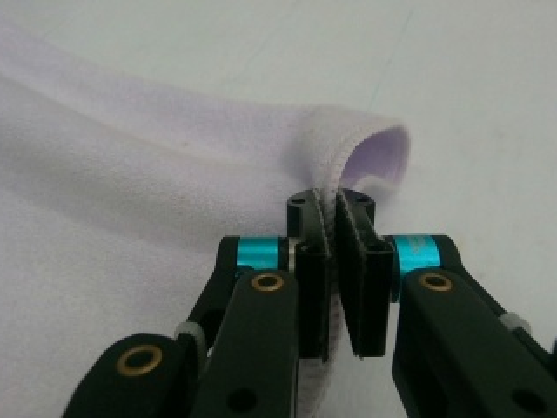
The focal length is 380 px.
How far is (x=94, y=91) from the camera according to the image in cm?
19.7

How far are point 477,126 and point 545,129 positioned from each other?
0.032 metres

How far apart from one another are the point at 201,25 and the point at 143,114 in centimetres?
9.2

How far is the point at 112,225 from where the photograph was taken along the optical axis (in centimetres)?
15.3

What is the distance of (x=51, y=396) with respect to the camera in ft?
0.401

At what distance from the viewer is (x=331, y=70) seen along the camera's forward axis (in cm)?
20.9

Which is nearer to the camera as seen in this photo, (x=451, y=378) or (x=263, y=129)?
(x=451, y=378)

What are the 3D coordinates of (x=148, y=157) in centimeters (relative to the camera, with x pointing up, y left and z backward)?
(2.1, 5.4, -15.8)

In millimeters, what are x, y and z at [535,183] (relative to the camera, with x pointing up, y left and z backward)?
(11, -110, -159)

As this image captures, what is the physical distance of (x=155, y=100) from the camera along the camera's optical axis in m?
0.187

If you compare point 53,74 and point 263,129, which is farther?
point 53,74

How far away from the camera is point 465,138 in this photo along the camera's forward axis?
175 millimetres

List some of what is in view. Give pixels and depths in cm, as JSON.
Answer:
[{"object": "towel", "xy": [94, 216], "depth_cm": 15.6}]

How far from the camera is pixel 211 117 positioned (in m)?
0.178

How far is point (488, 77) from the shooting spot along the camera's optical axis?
19.9 centimetres

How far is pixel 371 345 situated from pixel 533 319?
0.083 m

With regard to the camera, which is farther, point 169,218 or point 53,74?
point 53,74

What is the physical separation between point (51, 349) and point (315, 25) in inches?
8.59
